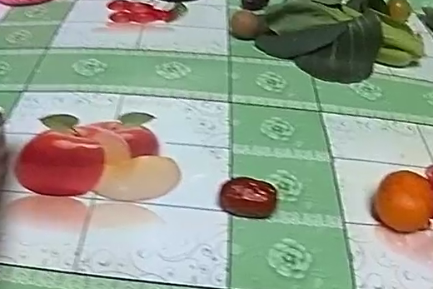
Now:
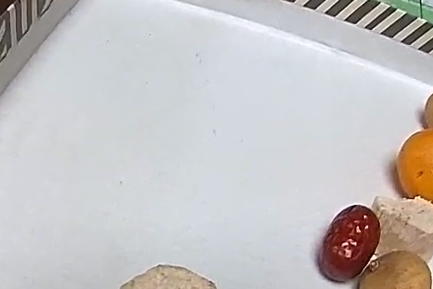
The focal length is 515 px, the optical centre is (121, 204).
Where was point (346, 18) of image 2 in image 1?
out of view
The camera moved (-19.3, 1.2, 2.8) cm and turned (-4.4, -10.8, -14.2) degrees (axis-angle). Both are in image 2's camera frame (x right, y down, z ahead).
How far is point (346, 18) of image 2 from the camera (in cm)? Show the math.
In image 1: out of view, so can't triangulate
Depth ≈ 25.0 cm
